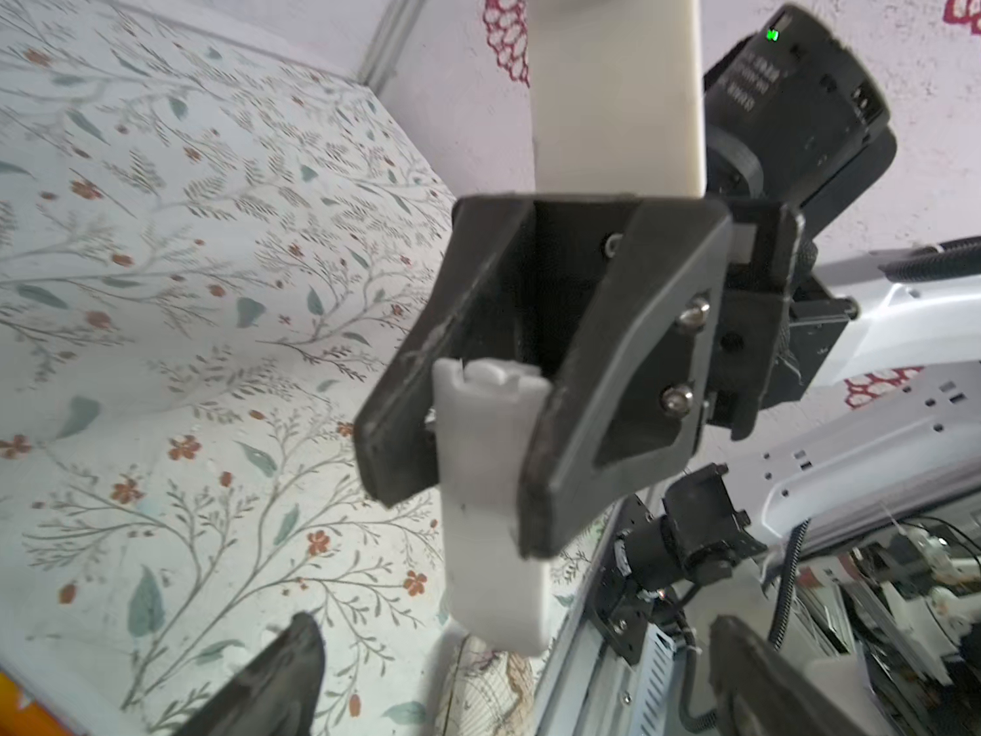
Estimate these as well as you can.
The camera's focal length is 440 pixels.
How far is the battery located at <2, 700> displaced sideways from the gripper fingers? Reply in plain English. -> The left-right offset of the battery located at <2, 700> with respect to the end effector is 20 cm left.
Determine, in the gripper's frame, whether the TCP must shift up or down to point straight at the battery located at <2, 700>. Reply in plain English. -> In the tool frame, the vertical direction toward the battery located at <2, 700> is down.
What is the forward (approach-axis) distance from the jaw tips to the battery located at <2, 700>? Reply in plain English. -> The battery located at <2, 700> lies ahead of the gripper tips, along the gripper axis, by 4 cm.
